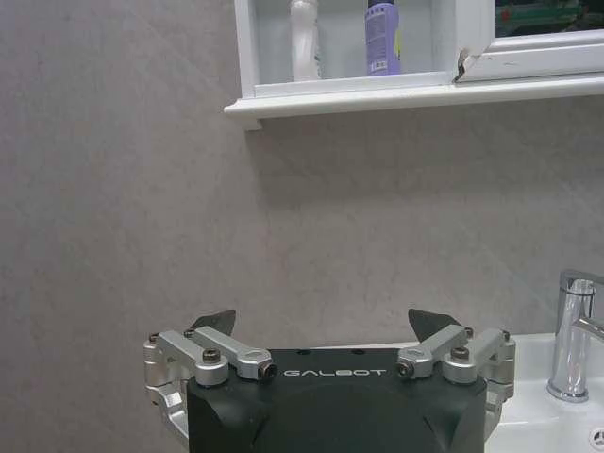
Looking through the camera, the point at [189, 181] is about 0.592 m away.
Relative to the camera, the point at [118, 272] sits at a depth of 0.613 m.
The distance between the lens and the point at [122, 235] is 0.605 m.
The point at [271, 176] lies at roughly 0.586 m from the camera.
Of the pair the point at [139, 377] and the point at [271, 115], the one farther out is the point at [139, 377].
